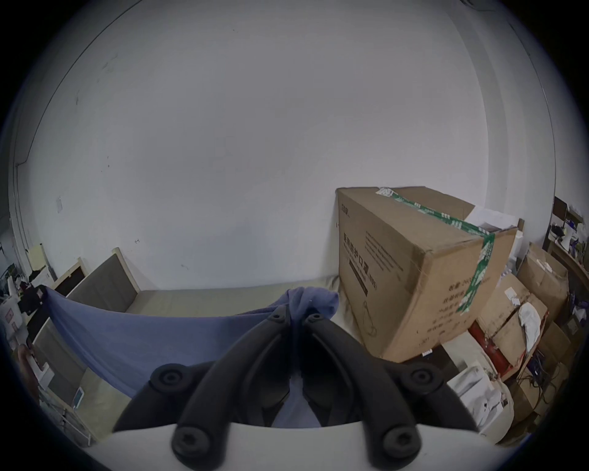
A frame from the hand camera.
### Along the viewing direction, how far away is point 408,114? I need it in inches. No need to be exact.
25 inches

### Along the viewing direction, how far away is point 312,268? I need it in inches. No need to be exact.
38 inches

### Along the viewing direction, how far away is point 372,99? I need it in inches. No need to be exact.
24 inches

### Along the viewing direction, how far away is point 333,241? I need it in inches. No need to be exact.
36 inches

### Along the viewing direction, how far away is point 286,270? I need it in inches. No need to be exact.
38 inches

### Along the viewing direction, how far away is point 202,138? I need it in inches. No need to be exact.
26 inches

